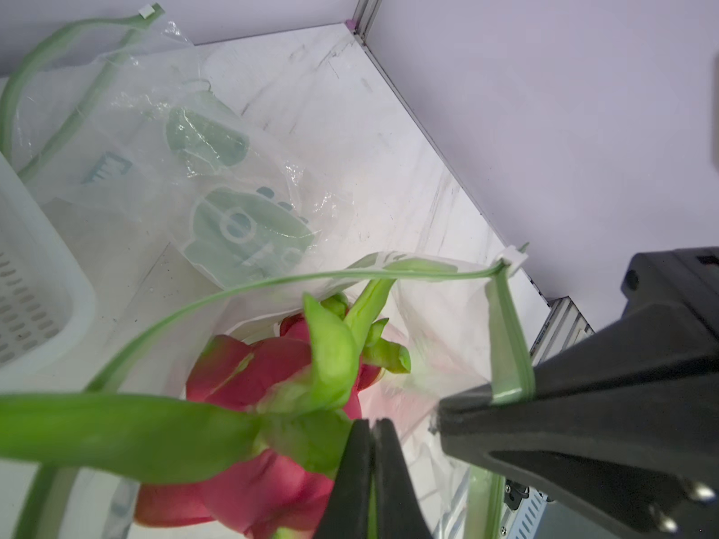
How far are pixel (447,19) and pixel (152,252) from each other? [millimetres]
Pixel (152,252) lies at a distance from pixel (447,19) of about 601 mm.
Guess how far pixel (152,252) is from the lens. [millimetres]
By my estimate, pixel (152,252) is 359 mm from the camera.
State how much farther from the camera pixel (245,24) is than pixel (687,268). [millimetres]
How much farther pixel (245,24) is than pixel (687,268) from the camera: 410 mm.
Of pixel (447,19) and pixel (443,428), which is a longer way from the camera?
For pixel (447,19) versus pixel (443,428), the deeper object is pixel (447,19).
Find the depth of pixel (589,432). [millimetres]
The distance between the lens and pixel (589,432) is 79 mm.
Distance of pixel (201,40) from the lens? [millimetres]
Seen from the camera, pixel (201,40) lies at a depth of 484 mm.
